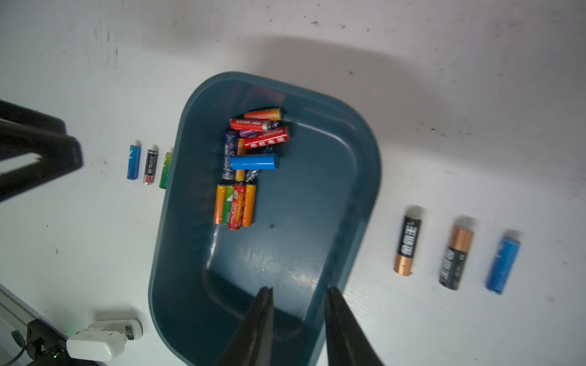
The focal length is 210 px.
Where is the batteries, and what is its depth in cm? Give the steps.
Pixel: (247, 165)
Edge pixels: (229, 162), (278, 161)
Span in the image = sqrt((278 - 229)**2 + (162 - 161)**2) = 49 px
Actual span ~ 5.1 cm
Depth = focal length * actual span / span in the image = 210 * 5.1 / 49 = 21.9 cm
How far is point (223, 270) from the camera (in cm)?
24.1
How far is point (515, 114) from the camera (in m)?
0.16
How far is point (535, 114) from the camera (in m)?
0.15
